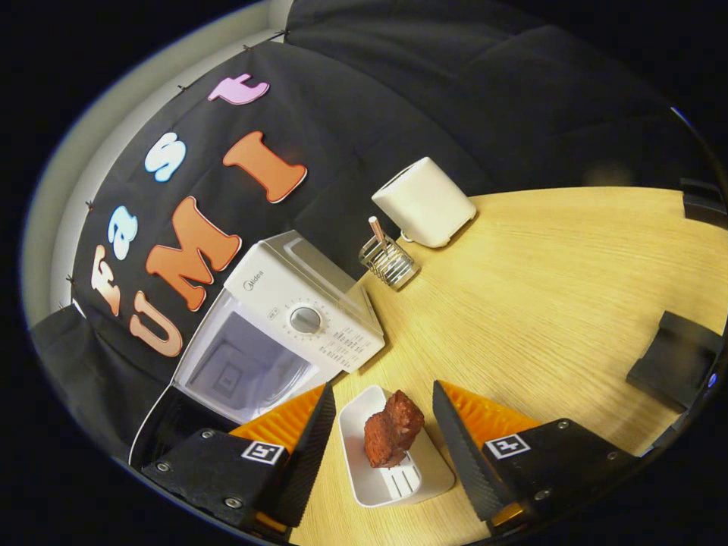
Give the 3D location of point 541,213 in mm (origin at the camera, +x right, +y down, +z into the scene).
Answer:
(244, -96, 260)

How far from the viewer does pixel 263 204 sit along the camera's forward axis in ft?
2.19

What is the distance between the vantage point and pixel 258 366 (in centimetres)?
52.5

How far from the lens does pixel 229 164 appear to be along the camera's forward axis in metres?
0.62

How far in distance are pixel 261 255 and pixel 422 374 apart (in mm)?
241

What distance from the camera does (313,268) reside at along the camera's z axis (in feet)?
1.21

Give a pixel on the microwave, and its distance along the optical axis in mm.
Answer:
[284, 334], 302 mm

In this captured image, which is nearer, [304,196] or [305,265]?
[305,265]

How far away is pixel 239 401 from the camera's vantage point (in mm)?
416

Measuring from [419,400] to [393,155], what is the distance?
74.1 cm

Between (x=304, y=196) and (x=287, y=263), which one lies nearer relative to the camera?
(x=287, y=263)

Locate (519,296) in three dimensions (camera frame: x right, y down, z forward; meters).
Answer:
(0.158, 0.027, 0.210)

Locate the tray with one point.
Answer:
(390, 466)

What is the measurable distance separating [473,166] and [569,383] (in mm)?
836

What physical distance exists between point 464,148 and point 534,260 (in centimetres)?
68.2

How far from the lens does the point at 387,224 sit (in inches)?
28.70

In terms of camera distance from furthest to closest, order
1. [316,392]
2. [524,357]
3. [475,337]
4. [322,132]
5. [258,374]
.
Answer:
[322,132] > [258,374] > [475,337] > [524,357] > [316,392]

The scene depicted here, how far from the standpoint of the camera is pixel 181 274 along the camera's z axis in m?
0.67

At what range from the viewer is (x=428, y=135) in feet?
2.21
